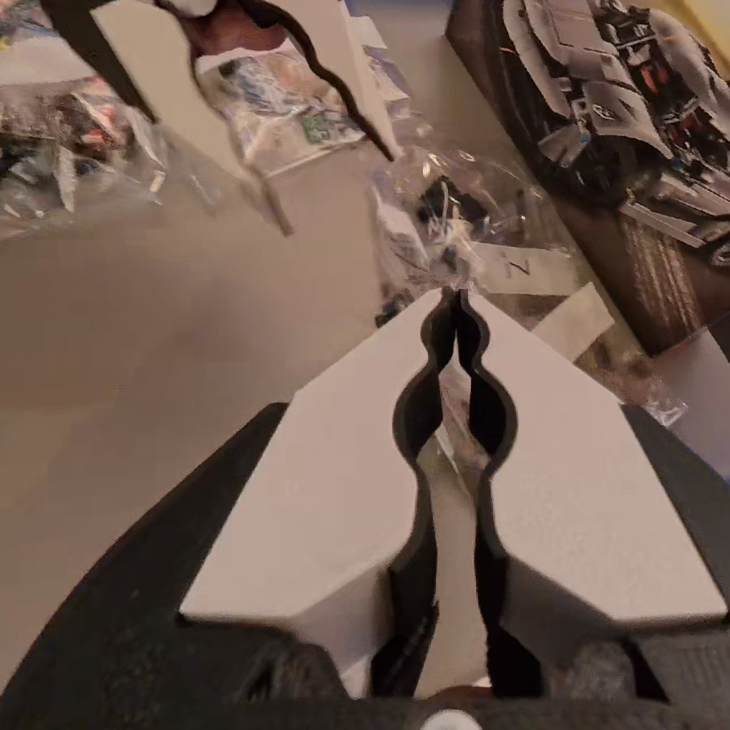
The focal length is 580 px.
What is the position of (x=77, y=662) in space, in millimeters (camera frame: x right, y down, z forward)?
(-28, 30, 66)

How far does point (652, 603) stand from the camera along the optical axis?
0.061m

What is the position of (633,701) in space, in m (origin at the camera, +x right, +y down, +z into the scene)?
(0.025, 0.031, 0.050)

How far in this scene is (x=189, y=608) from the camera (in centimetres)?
6.9

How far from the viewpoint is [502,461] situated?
0.282 feet

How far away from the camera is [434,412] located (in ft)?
0.353

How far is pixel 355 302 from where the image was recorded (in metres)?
0.444

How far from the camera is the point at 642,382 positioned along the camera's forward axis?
455 mm

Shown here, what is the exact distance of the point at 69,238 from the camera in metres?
0.429

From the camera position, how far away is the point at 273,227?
455 millimetres

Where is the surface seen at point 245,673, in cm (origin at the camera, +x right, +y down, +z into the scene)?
(-1.1, 3.1, 6.2)

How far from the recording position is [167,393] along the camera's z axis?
0.400 meters
